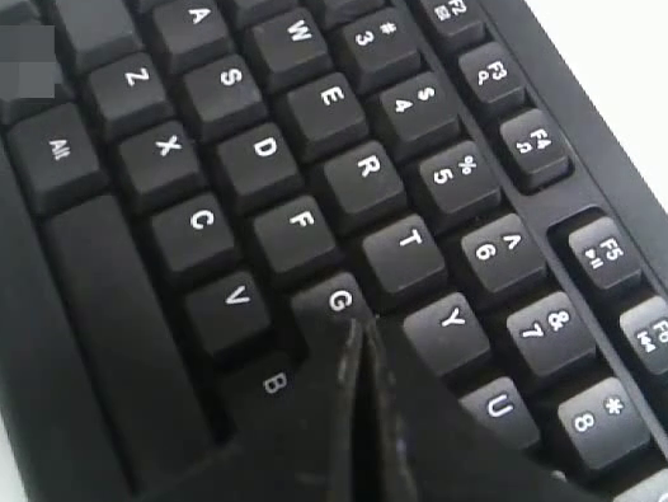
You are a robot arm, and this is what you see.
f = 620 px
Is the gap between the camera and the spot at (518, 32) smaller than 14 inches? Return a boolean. true
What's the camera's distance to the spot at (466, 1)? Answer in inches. 5.8 inches
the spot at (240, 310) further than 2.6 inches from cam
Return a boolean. true
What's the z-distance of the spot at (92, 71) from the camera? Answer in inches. 5.7 inches
